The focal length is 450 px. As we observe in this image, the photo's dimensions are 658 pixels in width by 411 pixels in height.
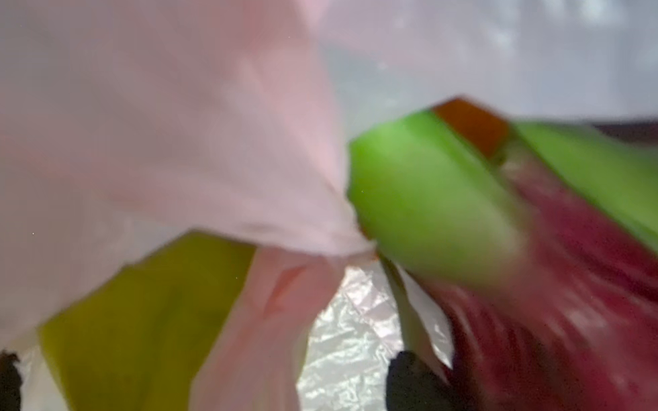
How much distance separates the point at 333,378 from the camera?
164 millimetres

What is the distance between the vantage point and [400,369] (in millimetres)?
104

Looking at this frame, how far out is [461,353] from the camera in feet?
0.352

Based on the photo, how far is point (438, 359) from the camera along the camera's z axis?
110 millimetres

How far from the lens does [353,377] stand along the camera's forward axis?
0.165m

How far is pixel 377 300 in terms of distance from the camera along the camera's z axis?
158 mm

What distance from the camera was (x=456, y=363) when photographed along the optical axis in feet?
0.355
